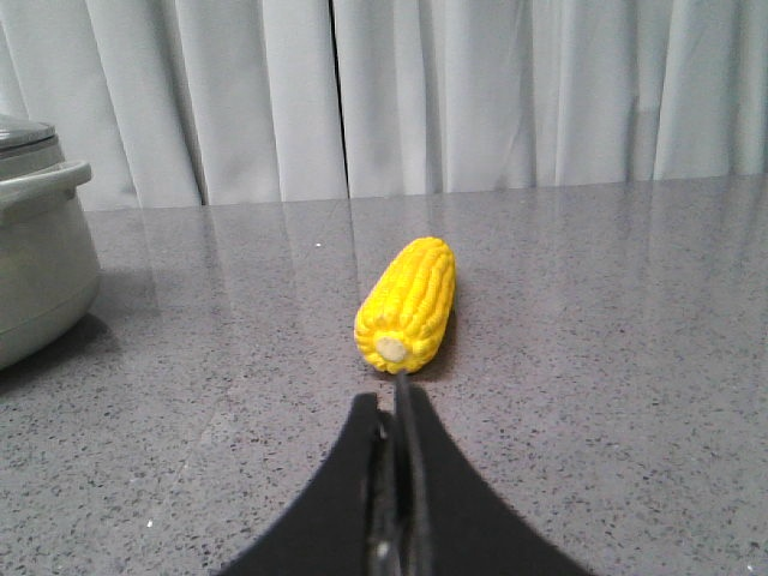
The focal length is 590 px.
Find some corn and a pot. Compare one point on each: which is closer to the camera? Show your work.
Corn: at (401, 321), depth: about 32.2 cm
Pot: at (49, 263), depth: about 37.6 cm
Depths: 32.2 < 37.6
Answer: corn
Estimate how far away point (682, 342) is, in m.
0.354
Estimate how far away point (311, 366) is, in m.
0.360
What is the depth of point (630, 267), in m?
0.477
